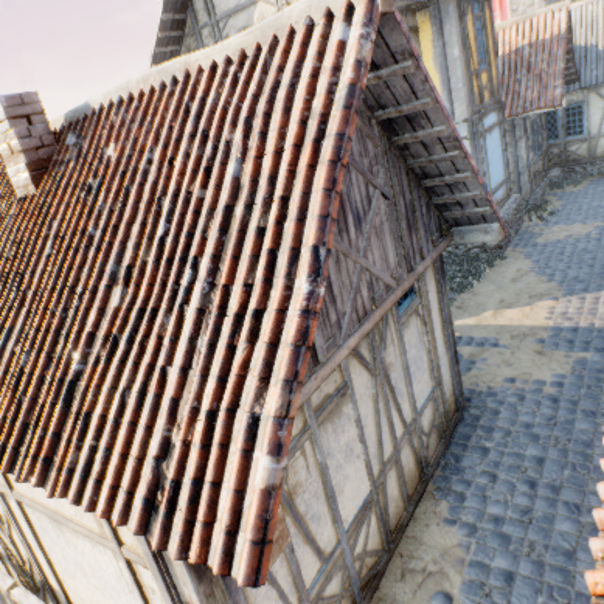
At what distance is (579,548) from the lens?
5.89m

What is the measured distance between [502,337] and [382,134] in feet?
21.3

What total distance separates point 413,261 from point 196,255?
3.25 m

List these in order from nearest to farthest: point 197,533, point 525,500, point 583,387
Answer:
1. point 197,533
2. point 525,500
3. point 583,387

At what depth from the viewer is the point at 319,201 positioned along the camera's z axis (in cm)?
334

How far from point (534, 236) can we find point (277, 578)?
14.3m

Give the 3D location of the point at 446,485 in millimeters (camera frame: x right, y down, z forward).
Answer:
(1944, 2517, 7137)

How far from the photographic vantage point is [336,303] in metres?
4.68

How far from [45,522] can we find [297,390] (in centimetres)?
337

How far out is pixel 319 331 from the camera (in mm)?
4356

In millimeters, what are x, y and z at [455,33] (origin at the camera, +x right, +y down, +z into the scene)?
(3768, -6741, 12844)

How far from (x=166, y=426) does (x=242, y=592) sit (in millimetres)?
1599

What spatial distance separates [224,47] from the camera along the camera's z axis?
15.5 feet

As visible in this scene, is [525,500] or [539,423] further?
[539,423]

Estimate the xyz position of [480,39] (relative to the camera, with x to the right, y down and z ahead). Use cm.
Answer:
(496, -744, 1459)

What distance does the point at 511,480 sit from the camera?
275 inches

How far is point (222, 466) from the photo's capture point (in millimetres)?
3002

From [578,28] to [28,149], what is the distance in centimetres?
2243

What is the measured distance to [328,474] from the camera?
498cm

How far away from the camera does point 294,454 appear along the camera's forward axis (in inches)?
177

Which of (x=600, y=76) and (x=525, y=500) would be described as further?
(x=600, y=76)

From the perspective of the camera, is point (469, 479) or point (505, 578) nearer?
point (505, 578)

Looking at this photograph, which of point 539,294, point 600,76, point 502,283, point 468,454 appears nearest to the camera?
point 468,454
